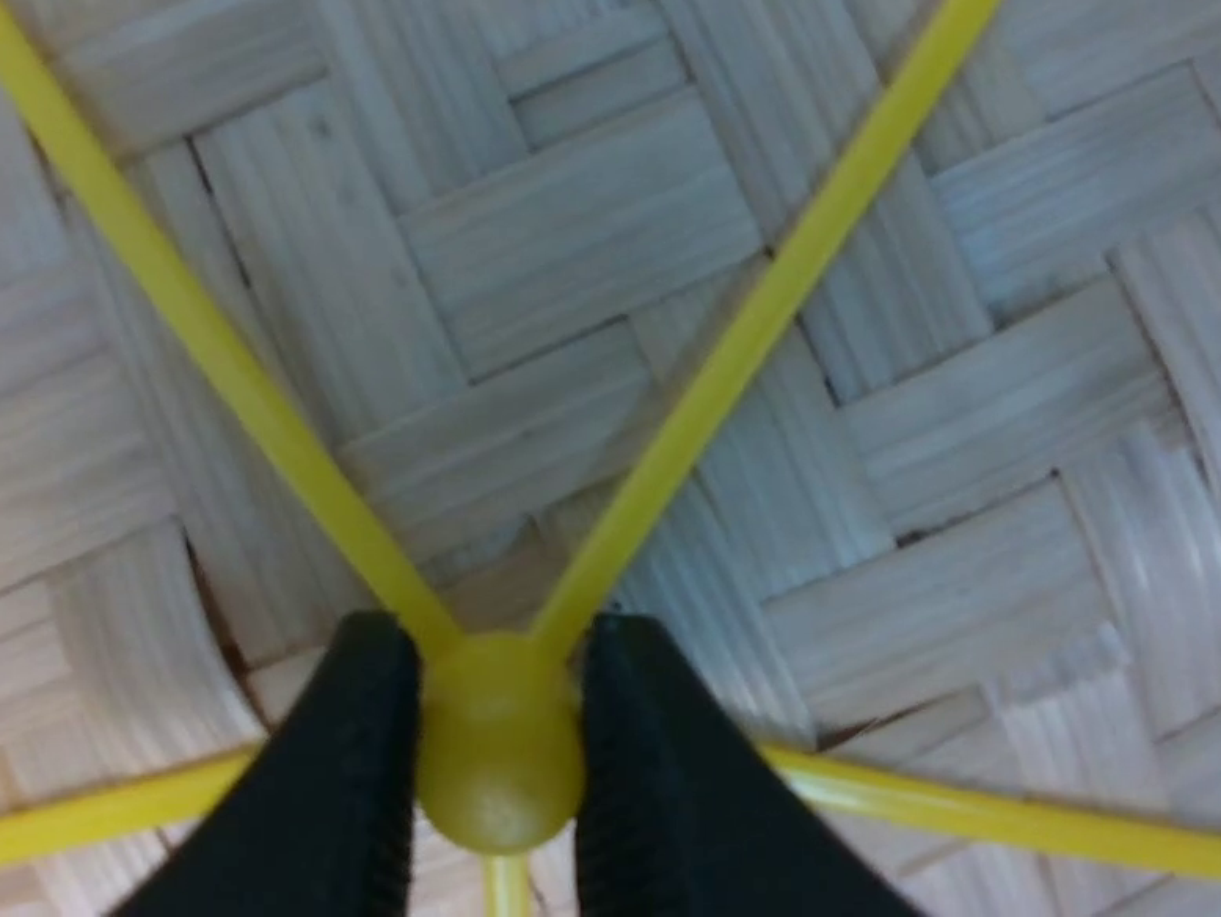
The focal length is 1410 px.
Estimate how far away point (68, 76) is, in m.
0.128
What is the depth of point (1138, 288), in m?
0.127
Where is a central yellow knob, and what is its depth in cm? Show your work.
Pixel: (502, 738)
Edge pixels: (500, 633), (500, 854)
Apparent size = 854 - 633 = 221 px
True size ~ 1.8 cm
Depth = focal length * true size / apparent size = 1410 * 1.8 / 221 = 11.5 cm
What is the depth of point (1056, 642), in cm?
12.6
